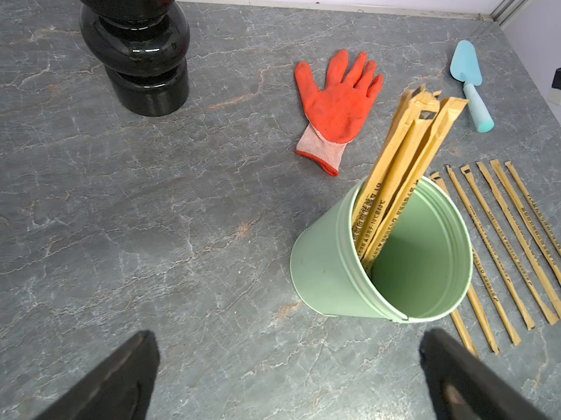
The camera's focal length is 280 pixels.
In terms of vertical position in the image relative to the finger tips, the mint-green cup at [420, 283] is further up.
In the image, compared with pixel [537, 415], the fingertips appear higher.
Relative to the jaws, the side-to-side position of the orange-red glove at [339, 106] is 0.084 meters right.
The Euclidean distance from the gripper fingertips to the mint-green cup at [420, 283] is 0.192 meters.
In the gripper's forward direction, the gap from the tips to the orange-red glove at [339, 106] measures 0.367 meters.
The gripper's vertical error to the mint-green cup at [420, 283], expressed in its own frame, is 0.090 meters down.
